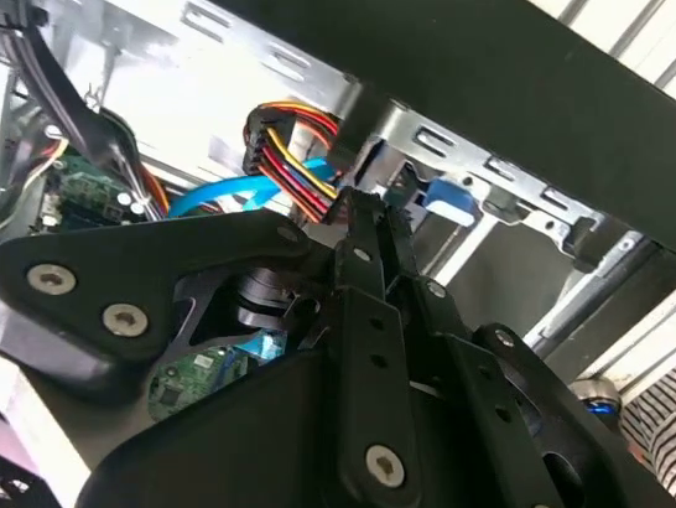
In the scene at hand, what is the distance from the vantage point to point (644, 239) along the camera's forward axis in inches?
6.43

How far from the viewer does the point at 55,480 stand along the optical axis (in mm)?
63

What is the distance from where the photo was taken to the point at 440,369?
10.0 cm

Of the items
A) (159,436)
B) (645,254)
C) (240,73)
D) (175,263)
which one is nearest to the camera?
(159,436)

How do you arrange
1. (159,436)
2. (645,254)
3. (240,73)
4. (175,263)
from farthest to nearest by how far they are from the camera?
(240,73), (645,254), (175,263), (159,436)

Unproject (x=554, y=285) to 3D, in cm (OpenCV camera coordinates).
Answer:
(8.6, 1.3, 19.6)

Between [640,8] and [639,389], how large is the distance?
1.131 feet

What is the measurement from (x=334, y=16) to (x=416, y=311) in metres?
0.074

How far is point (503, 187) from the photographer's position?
152 mm

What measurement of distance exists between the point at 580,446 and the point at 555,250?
0.131 m

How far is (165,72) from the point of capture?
290 mm

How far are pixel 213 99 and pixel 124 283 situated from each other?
249mm

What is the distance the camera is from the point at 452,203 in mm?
160

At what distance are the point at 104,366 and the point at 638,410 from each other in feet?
2.317

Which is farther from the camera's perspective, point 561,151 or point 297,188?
point 297,188

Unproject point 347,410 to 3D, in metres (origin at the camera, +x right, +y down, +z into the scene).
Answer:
(0.001, 0.022, 0.069)

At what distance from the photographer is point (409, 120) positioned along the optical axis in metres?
0.138

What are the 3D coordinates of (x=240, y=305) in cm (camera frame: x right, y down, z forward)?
(-2.1, 1.1, 10.6)

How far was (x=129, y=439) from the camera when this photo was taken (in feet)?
0.198

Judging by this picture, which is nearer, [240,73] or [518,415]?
[518,415]

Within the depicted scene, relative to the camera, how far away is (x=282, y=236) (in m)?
0.110

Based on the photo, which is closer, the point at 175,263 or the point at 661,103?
the point at 175,263
